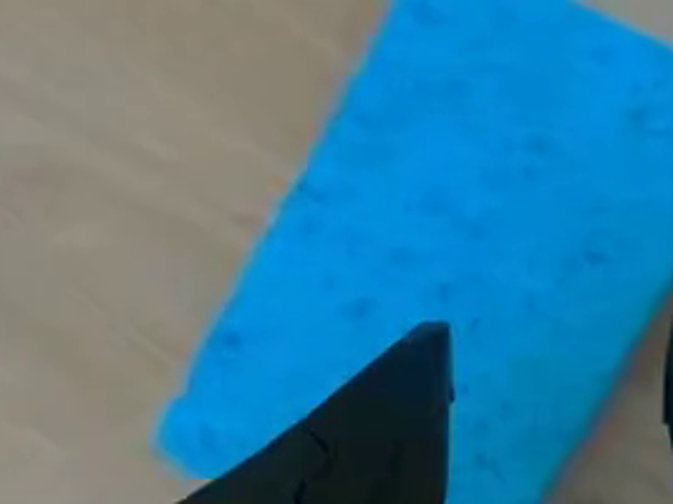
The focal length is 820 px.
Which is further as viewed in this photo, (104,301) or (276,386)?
(104,301)

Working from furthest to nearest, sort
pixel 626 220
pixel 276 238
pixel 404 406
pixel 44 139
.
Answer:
pixel 44 139 → pixel 276 238 → pixel 626 220 → pixel 404 406

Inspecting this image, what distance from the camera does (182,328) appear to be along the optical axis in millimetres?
173

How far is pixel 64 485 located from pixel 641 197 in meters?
0.14

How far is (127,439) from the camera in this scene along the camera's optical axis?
0.18 metres

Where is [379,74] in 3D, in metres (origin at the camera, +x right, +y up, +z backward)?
(0.007, 0.029, -0.133)

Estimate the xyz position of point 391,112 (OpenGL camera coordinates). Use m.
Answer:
(0.009, 0.023, -0.132)

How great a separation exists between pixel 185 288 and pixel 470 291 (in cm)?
6.8

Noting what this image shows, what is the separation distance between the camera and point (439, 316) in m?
0.13

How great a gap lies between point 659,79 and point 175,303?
0.348 ft

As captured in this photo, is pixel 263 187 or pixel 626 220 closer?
pixel 626 220

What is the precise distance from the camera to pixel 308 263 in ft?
0.46

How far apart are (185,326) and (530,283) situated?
79mm

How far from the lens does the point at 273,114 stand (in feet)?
0.53

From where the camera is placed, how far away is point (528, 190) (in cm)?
12.1

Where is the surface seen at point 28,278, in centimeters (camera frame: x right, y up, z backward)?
(-6.6, -0.5, -19.2)

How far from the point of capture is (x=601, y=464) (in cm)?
13.4

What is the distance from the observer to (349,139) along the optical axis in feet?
0.45

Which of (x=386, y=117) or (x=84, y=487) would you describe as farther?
(x=84, y=487)

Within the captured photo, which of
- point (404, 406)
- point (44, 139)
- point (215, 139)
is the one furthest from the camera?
point (44, 139)

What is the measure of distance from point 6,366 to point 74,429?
23mm

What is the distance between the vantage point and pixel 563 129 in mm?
119

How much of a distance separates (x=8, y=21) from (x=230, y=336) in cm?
9.6
